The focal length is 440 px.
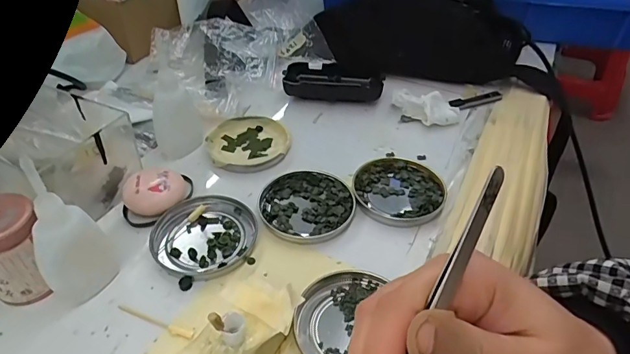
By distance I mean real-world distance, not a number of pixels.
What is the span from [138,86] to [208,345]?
0.366 metres

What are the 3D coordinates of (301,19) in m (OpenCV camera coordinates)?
(-0.018, -0.207, 0.581)

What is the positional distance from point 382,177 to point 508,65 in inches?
12.67

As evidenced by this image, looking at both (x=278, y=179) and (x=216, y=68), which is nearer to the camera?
(x=278, y=179)

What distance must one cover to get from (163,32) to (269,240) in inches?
14.65

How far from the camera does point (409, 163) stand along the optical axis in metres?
0.412

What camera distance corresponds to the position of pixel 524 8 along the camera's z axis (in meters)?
0.598

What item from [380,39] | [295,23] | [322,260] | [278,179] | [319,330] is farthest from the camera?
[380,39]

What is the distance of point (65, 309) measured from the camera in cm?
30.0

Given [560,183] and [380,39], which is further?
[560,183]

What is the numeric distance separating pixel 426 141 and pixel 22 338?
1.218 ft

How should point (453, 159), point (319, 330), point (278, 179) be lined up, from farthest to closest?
point (453, 159)
point (278, 179)
point (319, 330)

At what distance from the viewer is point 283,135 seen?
17.48 inches

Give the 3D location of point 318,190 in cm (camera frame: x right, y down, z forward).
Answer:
(0.3, 1.2, 39.0)

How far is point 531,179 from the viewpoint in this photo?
0.411m

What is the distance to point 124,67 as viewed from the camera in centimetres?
55.4

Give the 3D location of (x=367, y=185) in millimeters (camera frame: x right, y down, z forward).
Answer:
(46, 8, 393)

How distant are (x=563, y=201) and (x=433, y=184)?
0.880 metres

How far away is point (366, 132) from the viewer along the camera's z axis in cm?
45.3

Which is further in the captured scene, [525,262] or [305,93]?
[305,93]

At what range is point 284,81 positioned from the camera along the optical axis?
0.490m

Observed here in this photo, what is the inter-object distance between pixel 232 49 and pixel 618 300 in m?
0.457

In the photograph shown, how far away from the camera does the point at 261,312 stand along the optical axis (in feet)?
0.864
